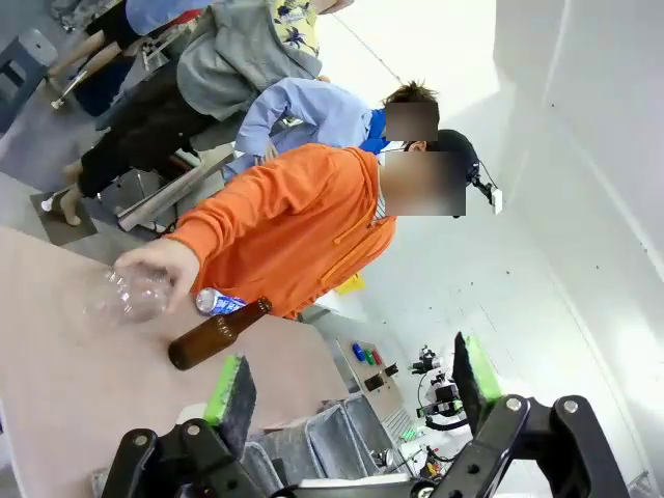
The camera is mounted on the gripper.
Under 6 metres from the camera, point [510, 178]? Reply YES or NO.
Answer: YES.
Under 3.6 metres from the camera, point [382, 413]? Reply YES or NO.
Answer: YES.
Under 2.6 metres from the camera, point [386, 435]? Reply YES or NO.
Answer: YES.
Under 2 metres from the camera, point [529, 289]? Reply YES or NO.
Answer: NO.
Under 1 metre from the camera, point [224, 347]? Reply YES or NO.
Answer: YES.
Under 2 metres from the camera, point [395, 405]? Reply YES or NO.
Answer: NO.
